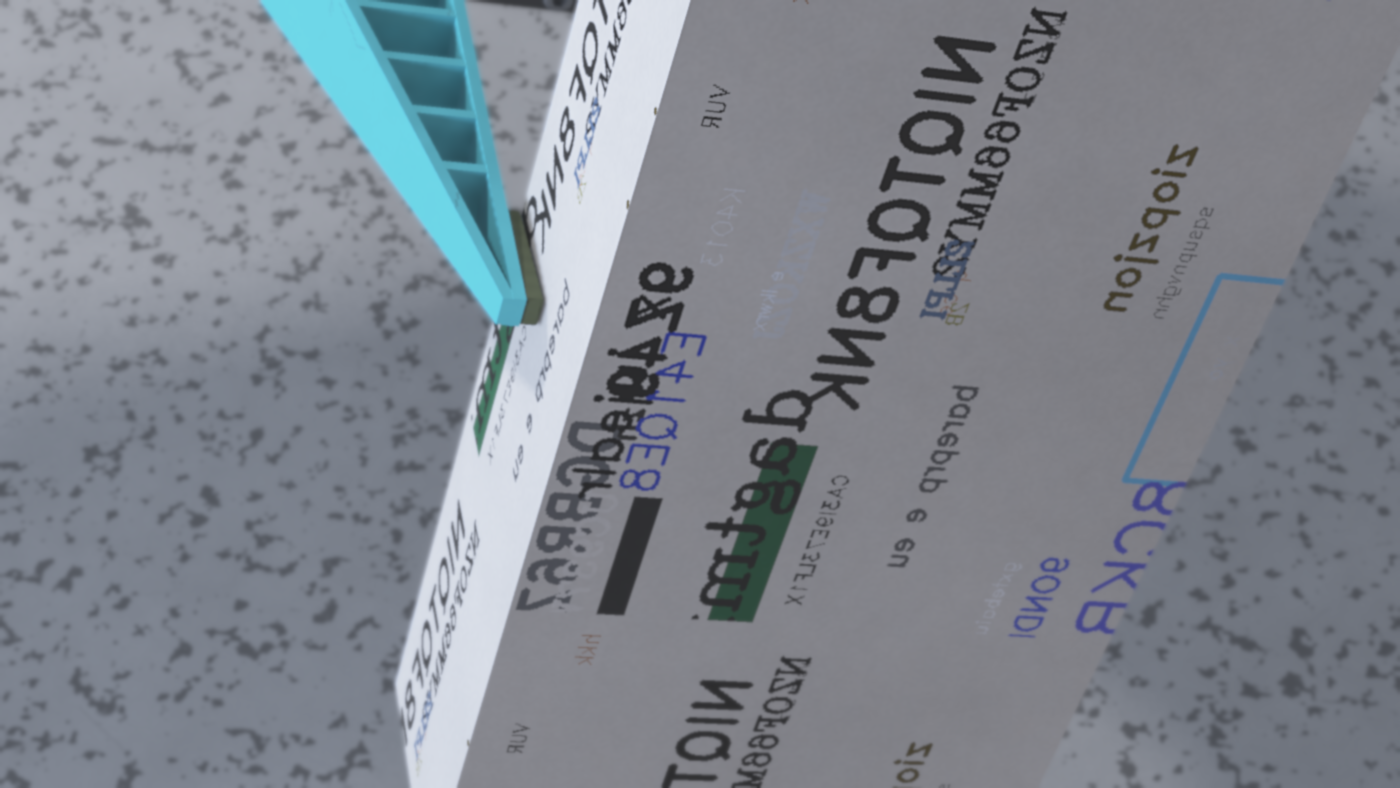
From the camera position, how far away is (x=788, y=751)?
0.36 meters

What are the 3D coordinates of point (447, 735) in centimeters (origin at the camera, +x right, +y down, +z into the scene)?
(-3.4, 4.7, 36.4)

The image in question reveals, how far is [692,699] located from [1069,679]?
0.05m

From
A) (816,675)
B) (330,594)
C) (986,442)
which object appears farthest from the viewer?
(330,594)

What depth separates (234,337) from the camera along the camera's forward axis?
1.965 feet

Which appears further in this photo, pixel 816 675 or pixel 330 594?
pixel 330 594

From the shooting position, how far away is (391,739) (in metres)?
0.53

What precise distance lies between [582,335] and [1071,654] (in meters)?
0.09

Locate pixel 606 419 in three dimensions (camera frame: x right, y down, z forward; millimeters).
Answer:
(-11, 3, 320)

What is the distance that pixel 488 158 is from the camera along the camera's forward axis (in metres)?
0.35

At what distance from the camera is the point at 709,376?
31.8cm

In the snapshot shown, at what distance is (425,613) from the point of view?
382 millimetres

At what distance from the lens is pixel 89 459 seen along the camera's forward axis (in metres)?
0.57

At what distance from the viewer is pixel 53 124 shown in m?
0.65

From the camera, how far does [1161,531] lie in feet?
1.15

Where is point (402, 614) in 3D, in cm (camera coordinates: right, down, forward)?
(-6.1, 4.5, 54.6)

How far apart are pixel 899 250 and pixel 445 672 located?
9.8 cm

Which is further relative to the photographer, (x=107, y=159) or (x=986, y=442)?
(x=107, y=159)

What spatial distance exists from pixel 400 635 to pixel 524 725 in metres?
0.20

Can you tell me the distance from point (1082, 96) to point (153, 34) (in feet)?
1.36

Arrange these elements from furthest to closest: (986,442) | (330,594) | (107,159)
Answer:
(107,159) > (330,594) > (986,442)

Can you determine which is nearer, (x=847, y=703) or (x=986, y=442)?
(x=986, y=442)

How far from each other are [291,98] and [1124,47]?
0.39 m
